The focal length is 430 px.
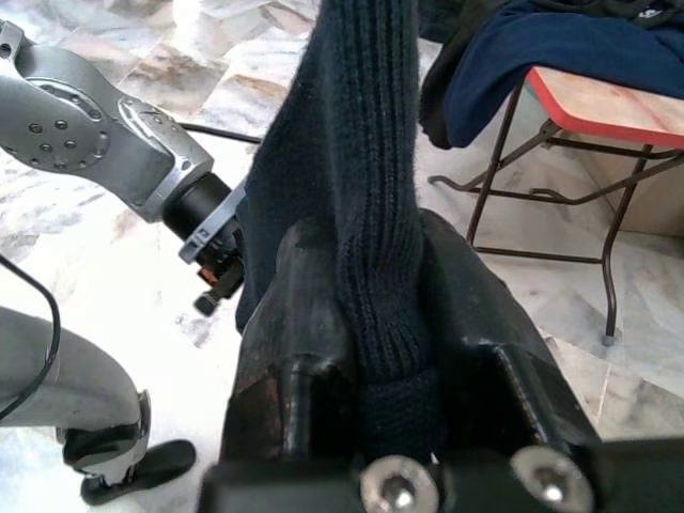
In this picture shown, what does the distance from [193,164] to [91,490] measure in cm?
68.2

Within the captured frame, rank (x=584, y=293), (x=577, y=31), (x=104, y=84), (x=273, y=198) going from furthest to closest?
(x=584, y=293), (x=577, y=31), (x=104, y=84), (x=273, y=198)

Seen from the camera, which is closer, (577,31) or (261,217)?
(261,217)

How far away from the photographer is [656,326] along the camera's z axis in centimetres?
118.5

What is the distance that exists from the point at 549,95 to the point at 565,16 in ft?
0.619

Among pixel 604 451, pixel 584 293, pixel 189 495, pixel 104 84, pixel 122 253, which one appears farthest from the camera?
pixel 584 293

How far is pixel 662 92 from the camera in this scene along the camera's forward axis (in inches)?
22.96

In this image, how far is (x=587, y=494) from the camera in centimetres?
5.5

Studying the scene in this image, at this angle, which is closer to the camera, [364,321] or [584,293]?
[364,321]

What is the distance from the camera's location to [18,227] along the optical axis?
3.151 ft

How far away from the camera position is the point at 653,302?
1.240 meters

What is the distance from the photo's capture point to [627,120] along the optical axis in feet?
1.716

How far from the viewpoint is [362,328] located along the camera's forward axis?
0.061 m

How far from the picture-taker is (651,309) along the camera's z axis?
122.2cm

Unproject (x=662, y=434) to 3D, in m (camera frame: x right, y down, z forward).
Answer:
(0.736, 0.423, 0.985)

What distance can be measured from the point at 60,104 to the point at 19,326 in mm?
178

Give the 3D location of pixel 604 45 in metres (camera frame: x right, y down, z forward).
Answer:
(0.366, -0.287, 0.598)

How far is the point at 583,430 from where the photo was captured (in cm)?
6.7

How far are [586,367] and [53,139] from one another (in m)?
1.171

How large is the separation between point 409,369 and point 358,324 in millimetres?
10

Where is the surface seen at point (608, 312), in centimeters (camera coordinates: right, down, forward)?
(69.9, 16.3, 112.4)

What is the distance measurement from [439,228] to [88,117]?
229 mm

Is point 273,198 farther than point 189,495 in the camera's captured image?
No
